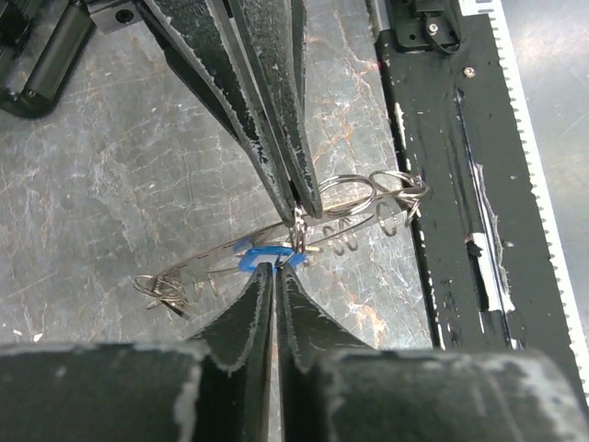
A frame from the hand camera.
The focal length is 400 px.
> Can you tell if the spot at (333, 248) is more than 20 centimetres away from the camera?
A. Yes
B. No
A. Yes
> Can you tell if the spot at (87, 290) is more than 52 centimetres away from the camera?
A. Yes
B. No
B. No
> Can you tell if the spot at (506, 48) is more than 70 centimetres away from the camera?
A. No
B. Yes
A. No
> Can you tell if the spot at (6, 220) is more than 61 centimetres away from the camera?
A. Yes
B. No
B. No
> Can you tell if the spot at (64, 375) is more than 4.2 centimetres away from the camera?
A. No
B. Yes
A. No
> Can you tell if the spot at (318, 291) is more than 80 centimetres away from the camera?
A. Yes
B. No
B. No
